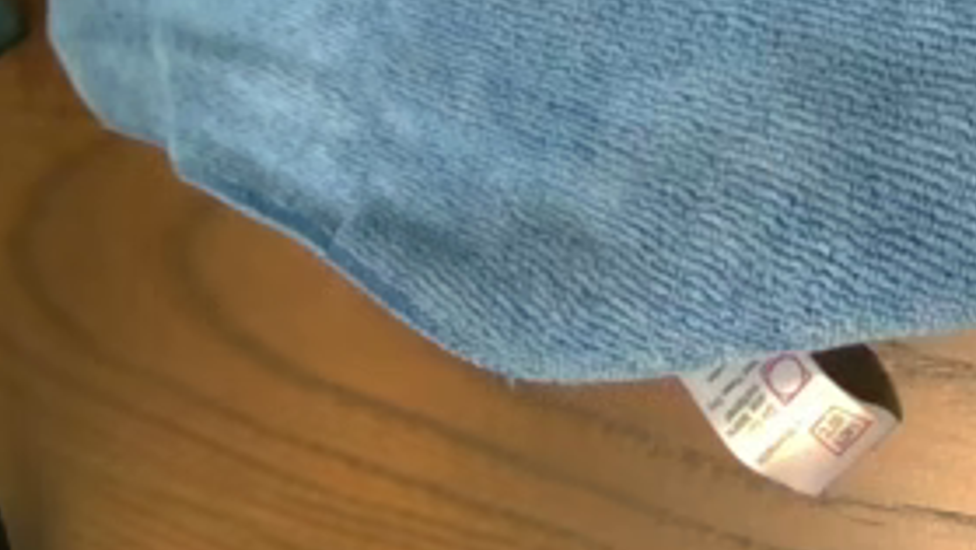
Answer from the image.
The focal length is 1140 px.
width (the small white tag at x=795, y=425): 2.4 cm
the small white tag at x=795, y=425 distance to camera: 17.2 cm
